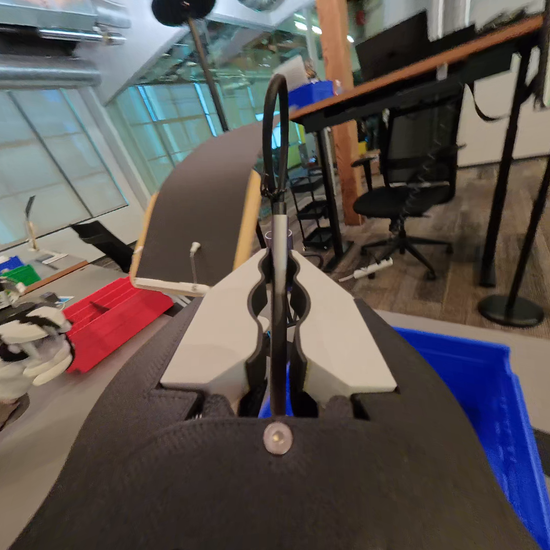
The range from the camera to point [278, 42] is 389.3 cm.
